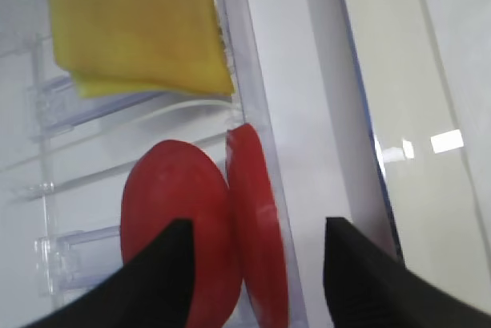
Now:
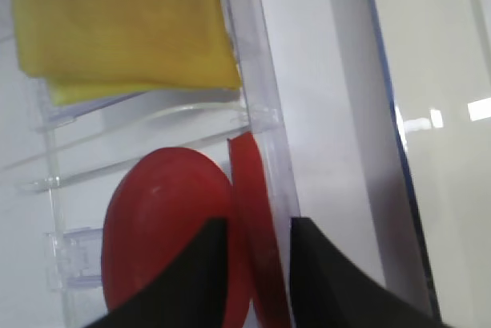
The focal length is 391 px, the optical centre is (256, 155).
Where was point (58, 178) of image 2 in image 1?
[52, 184]
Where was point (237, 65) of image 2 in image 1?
[231, 75]
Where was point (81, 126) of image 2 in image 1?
[78, 134]
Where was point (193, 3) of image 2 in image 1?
[194, 19]
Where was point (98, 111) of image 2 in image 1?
[96, 120]
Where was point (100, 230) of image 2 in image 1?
[94, 232]
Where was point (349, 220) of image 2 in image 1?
[331, 208]
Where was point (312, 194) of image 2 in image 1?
[299, 187]
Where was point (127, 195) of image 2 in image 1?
[141, 175]
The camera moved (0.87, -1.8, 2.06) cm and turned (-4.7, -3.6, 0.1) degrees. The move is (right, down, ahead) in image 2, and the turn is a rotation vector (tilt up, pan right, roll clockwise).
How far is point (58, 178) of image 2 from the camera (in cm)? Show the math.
Match in image 1: (52, 184)
Lens distortion: small
With the camera's turn undone = (52, 184) rotated by (4.7, 3.6, -0.1) degrees = (83, 152)
Parallax in y = 152 − 178 = -26 px
Pixels from centre = 152 − 155 = -3 px
Depth = (focal length × move down − pixels from centre × move ahead) ÷ parallax = (391 × (-1.8) − (-3) × 2.06) ÷ (-26) = (-703.8 − (-6.18)) ÷ (-26) = -697.62 ÷ (-26) = 26.8 cm
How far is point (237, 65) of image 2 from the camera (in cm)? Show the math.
Match in image 1: (231, 75)
Lens distortion: small
With the camera's turn undone = (231, 75) rotated by (4.7, 3.6, -0.1) degrees = (255, 41)
Parallax in y = 41 − 65 = -24 px
Pixels from centre = 41 − 155 = -114 px
Depth = (focal length × move down − pixels from centre × move ahead) ÷ parallax = (391 × (-1.8) − (-114) × 2.06) ÷ (-24) = (-703.8 − (-234.84)) ÷ (-24) = -468.96 ÷ (-24) = 19.5 cm
